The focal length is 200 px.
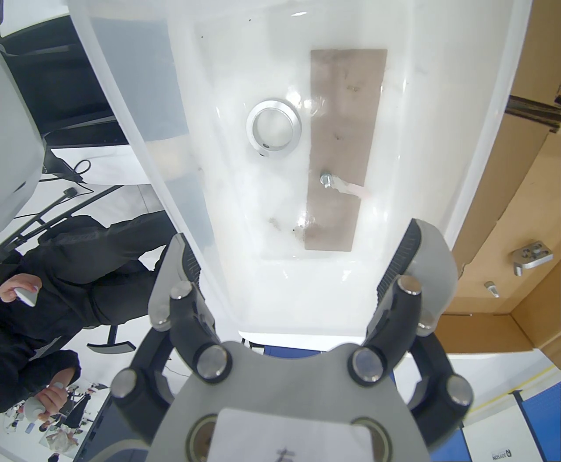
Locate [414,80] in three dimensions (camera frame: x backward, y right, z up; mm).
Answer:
(-166, 100, 116)

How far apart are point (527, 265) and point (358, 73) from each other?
0.310 m

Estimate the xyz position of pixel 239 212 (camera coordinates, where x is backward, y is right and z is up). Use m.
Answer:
(-0.253, -0.074, 0.004)

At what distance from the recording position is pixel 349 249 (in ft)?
0.931

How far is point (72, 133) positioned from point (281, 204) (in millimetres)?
685

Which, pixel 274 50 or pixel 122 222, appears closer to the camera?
pixel 274 50

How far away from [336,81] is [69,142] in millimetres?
773

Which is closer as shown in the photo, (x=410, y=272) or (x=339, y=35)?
(x=410, y=272)

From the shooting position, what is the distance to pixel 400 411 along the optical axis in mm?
49

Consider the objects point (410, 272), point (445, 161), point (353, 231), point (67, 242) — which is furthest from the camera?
point (67, 242)

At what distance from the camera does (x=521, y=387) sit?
2.170m

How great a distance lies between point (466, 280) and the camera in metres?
0.288

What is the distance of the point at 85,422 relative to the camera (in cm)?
235.3

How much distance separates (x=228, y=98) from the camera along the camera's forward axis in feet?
0.581

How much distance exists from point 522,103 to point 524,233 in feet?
0.574

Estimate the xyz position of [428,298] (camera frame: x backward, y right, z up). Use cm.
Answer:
(-7.8, 5.2, -3.3)

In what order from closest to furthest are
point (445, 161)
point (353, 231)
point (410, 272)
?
1. point (410, 272)
2. point (445, 161)
3. point (353, 231)

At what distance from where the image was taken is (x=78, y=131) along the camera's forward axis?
0.527m

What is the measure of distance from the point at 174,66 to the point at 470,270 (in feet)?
1.367

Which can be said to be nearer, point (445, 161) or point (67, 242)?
point (445, 161)

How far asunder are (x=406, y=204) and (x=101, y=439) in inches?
130.22

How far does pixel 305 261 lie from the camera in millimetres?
300

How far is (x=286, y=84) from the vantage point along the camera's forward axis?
17.0 centimetres
